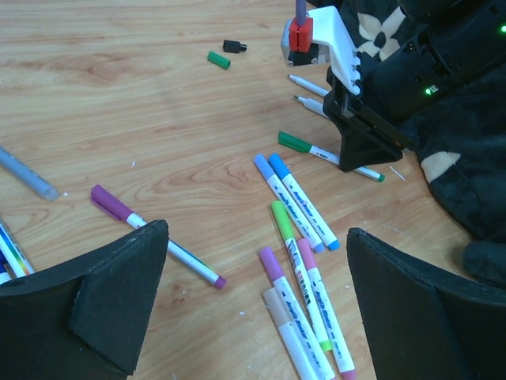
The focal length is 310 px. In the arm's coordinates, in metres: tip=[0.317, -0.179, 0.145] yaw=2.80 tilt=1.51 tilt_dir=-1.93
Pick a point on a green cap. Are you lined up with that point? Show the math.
Green cap: at (278, 206)
Spot straight below the gripper: (216, 307)
Gap right in the picture: about 0.051 m
Gap up in the picture: about 0.100 m
Picture right, in the arm's axes = (cos(yaw), sin(yaw)) = (cos(2.80), sin(2.80)) = (-0.942, 0.335)
Picture up, in the arm's axes = (-sin(yaw), cos(yaw)) = (-0.335, -0.942)
Move = gap right * picture right + gap up * picture up = 0.051 * (-0.942, 0.335) + 0.100 * (-0.335, -0.942) = (-0.082, -0.077) m
Target = tip + move = (0.317, -0.179) + (-0.082, -0.077) = (0.235, -0.256) m
Distance to move = sqrt((-0.082)^2 + (-0.077)^2) = 0.112 m
Lined up (within 0.02 m)? 0.112 >= 0.02, so no
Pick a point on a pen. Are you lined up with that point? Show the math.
Pen: at (103, 198)
Spot straight below the gripper: (216, 307)
Gap right in the picture: about -0.109 m
Gap up in the picture: about 0.077 m
Picture right, in the arm's axes = (cos(yaw), sin(yaw)) = (cos(2.80), sin(2.80)) = (-0.942, 0.335)
Picture up, in the arm's axes = (-sin(yaw), cos(yaw)) = (-0.335, -0.942)
Move = gap right * picture right + gap up * picture up = -0.109 * (-0.942, 0.335) + 0.077 * (-0.335, -0.942) = (0.077, -0.109) m
Target = tip + move = (0.317, -0.179) + (0.077, -0.109) = (0.394, -0.288) m
Distance to move = sqrt(0.077^2 + (-0.109)^2) = 0.133 m
Lined up (within 0.02 m)? 0.133 >= 0.02, so no
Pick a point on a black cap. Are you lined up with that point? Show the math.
Black cap: at (231, 47)
Spot straight below the gripper: (216, 307)
Gap right in the picture: about -0.018 m (measured parallel to the ground, though from here the point appears right of the landing spot)
Gap up in the picture: about 0.352 m
Picture right, in the arm's axes = (cos(yaw), sin(yaw)) = (cos(2.80), sin(2.80)) = (-0.942, 0.335)
Picture up, in the arm's axes = (-sin(yaw), cos(yaw)) = (-0.335, -0.942)
Move = gap right * picture right + gap up * picture up = -0.018 * (-0.942, 0.335) + 0.352 * (-0.335, -0.942) = (-0.101, -0.338) m
Target = tip + move = (0.317, -0.179) + (-0.101, -0.338) = (0.216, -0.517) m
Distance to move = sqrt((-0.101)^2 + (-0.338)^2) = 0.353 m
Lined up (within 0.02 m)? 0.353 >= 0.02, so no
